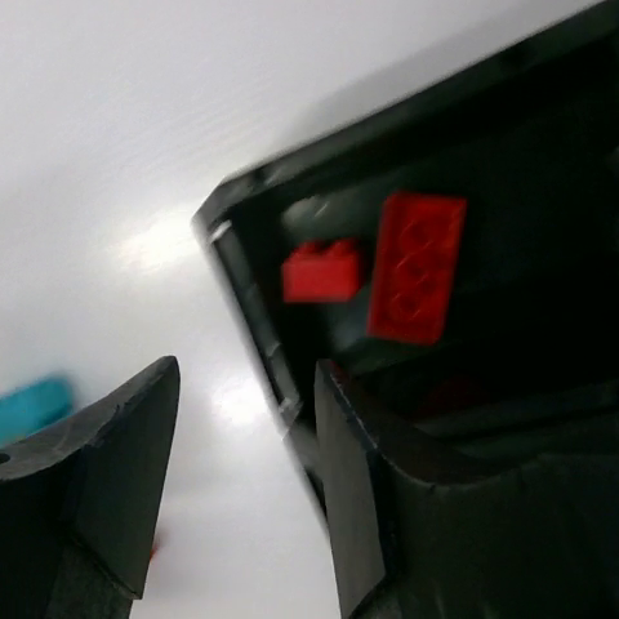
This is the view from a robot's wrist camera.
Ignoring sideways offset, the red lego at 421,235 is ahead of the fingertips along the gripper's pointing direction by 0.084 metres.
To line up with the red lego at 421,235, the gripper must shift right.
